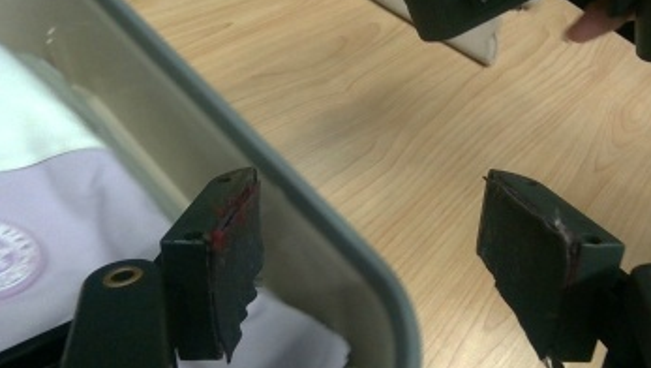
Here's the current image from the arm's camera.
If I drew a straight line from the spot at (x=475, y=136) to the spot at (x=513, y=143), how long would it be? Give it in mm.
33 mm
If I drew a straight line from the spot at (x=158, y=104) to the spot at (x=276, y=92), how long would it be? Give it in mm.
113 mm
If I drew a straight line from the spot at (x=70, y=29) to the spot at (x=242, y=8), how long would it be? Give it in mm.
157 mm
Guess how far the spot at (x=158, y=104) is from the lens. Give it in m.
0.196 m
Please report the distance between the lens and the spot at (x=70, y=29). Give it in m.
0.217 m
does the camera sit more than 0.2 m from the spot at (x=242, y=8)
Yes
